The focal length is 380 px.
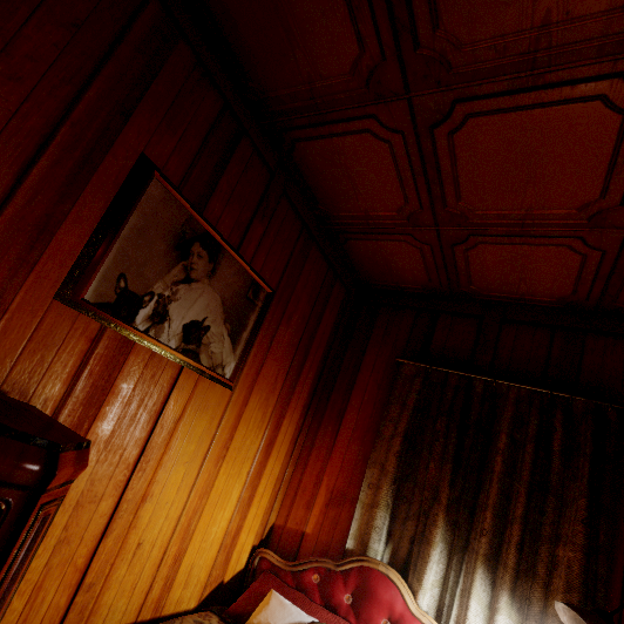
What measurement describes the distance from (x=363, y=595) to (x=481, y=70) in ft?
8.45

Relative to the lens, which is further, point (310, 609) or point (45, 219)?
point (310, 609)

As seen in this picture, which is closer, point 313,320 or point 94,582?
point 94,582

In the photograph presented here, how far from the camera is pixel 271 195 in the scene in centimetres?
212

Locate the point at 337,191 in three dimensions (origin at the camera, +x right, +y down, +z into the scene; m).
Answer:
(0.14, -0.70, 2.25)

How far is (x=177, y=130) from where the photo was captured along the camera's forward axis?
5.09ft

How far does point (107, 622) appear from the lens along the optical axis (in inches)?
60.5

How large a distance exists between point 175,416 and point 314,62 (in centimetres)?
166

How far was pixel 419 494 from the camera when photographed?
92.1 inches

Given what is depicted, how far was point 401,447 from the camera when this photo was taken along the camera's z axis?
245 centimetres

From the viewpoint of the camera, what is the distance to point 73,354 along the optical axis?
1285 millimetres

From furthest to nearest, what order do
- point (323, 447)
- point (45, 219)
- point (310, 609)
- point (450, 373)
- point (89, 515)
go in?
point (323, 447) → point (450, 373) → point (310, 609) → point (89, 515) → point (45, 219)

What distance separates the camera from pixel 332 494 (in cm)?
258

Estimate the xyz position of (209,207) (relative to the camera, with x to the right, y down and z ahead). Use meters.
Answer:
(-0.48, -0.49, 1.75)

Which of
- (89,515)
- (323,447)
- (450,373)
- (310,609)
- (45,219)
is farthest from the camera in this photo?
(323,447)

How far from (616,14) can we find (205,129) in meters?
1.42

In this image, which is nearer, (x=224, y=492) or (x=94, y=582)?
(x=94, y=582)

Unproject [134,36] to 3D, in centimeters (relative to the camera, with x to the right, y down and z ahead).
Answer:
(-64, -98, 135)

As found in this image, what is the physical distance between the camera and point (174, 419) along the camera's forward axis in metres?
1.72

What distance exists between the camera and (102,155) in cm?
130

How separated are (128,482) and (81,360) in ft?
2.01

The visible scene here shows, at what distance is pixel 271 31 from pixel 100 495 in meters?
1.98

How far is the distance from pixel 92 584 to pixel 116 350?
997 mm
